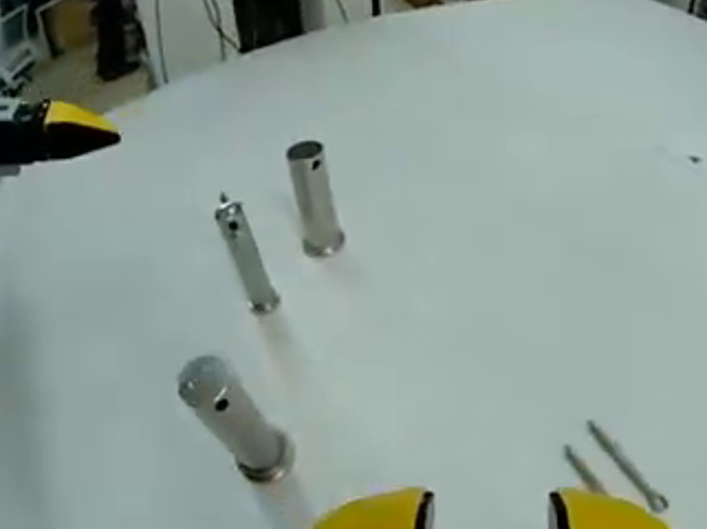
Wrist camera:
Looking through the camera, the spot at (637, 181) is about 283 mm away.
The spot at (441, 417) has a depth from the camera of 188 mm.
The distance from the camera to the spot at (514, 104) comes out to 374 mm.
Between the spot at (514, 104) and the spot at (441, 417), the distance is 296 mm.
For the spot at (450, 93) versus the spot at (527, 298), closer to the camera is the spot at (527, 298).
